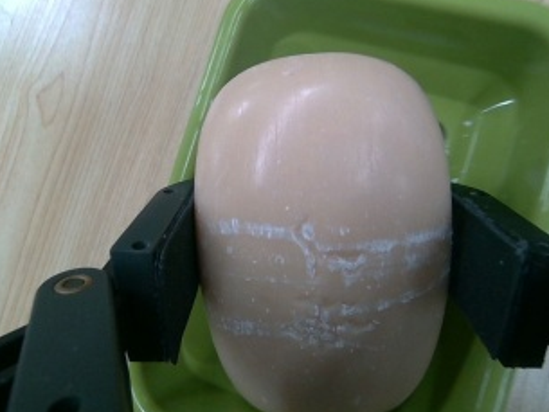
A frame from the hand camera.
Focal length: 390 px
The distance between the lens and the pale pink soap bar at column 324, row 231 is 0.067 m.
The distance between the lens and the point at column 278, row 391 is 0.078 m.
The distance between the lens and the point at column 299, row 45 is 0.121 m.
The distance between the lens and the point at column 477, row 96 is 0.113 m.
